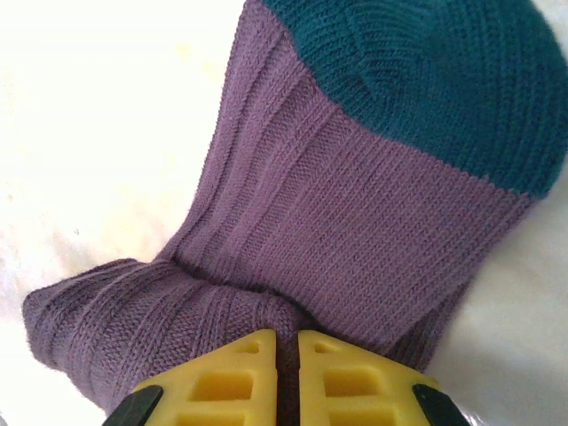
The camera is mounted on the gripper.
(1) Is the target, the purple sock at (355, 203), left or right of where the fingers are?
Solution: right
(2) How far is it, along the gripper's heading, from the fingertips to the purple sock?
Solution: roughly 6 mm
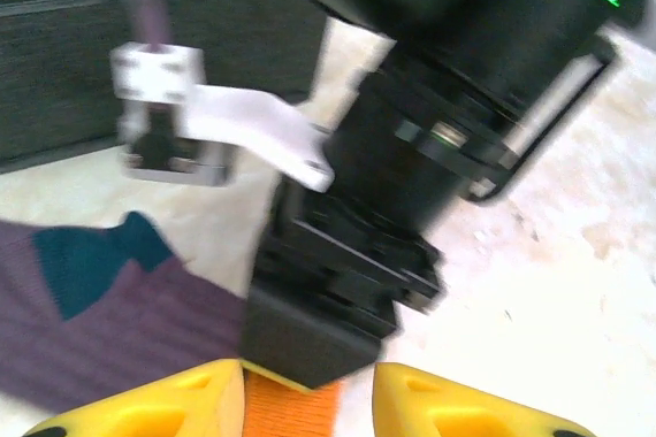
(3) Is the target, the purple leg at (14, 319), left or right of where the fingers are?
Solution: left
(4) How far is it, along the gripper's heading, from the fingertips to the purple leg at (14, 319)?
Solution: roughly 104 mm
